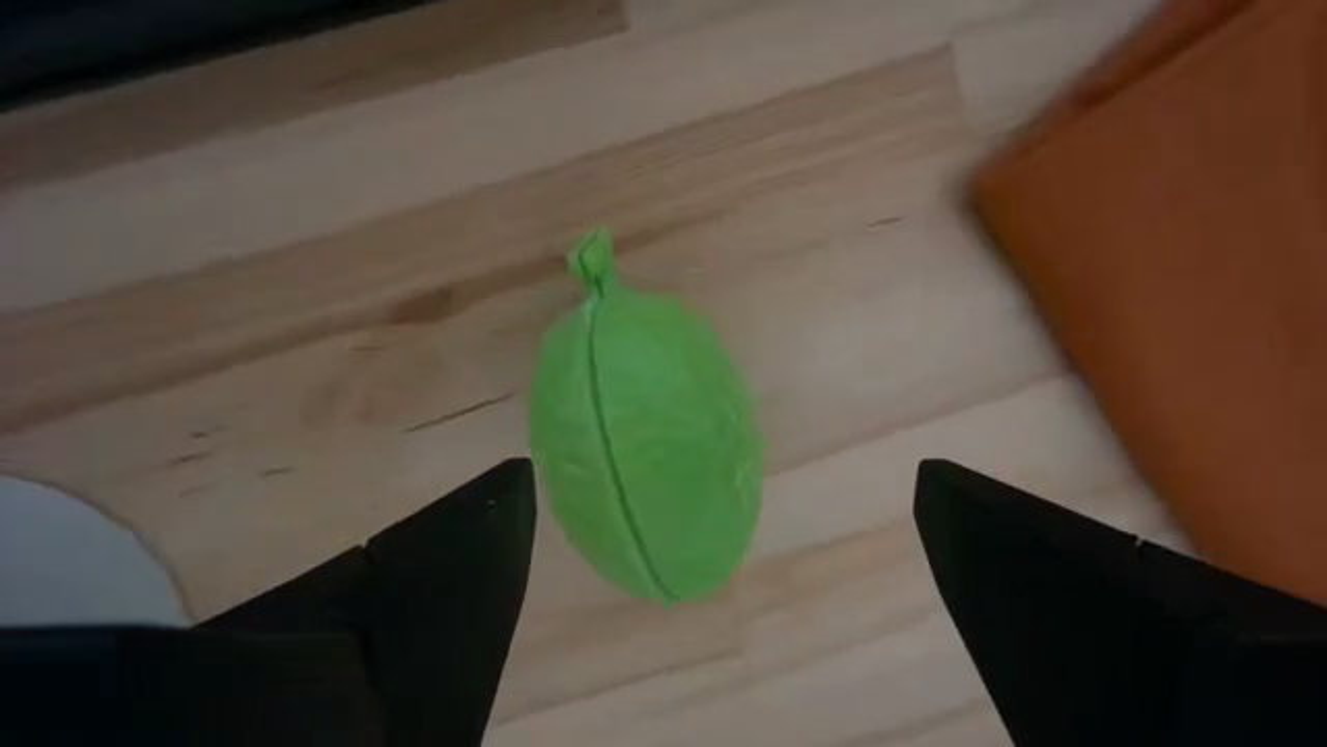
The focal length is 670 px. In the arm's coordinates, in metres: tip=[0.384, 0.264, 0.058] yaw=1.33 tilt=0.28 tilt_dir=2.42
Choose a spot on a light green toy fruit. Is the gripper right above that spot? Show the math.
Light green toy fruit: at (645, 476)
Going straight down, the gripper lands at: (700, 460)
Offset right in the image ≈ -0.012 m
Offset up in the image ≈ -0.002 m
Image right, in the arm's axes = (cos(yaw), sin(yaw)) = (cos(1.33), sin(1.33)) = (0.238, 0.971)
Image up, in the arm's axes = (-sin(yaw), cos(yaw)) = (-0.971, 0.238)
Move = offset right · image right + offset up · image up = -0.012 · (0.238, 0.971) + (-0.002) · (-0.971, 0.238) = (-0.001, -0.012) m
New position = tip + move = (0.384, 0.264) + (-0.001, -0.012) = (0.383, 0.252) m
Length of the move = √((-0.001)² + (-0.012)²) = 0.012 m
Lined up (within 0.02 m)? 0.012 < 0.02, so yes
